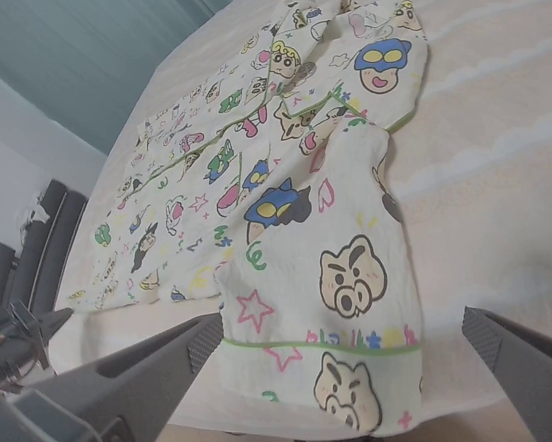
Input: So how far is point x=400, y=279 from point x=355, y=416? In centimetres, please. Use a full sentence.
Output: The Euclidean distance from point x=400, y=279 to point x=355, y=416 measures 7.2 centimetres.
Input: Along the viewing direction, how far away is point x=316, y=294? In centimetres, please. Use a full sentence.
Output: Point x=316, y=294 sits 15.3 centimetres from the camera.
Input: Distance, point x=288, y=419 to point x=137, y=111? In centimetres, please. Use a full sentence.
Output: The 3D distance between point x=288, y=419 and point x=137, y=111 comes to 107.3 centimetres.
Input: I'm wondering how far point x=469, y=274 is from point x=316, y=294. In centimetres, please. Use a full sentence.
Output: From point x=316, y=294 to point x=469, y=274 it is 8.7 centimetres.
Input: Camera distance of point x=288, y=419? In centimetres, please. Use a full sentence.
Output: From where the picture was taken, point x=288, y=419 is about 15.4 centimetres away.
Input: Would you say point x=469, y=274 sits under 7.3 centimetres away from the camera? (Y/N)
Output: N
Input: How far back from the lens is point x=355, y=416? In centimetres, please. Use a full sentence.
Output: The range from the camera to point x=355, y=416 is 10.5 centimetres.
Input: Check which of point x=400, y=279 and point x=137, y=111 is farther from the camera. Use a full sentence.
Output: Out of point x=400, y=279 and point x=137, y=111, the one further from the camera is point x=137, y=111.
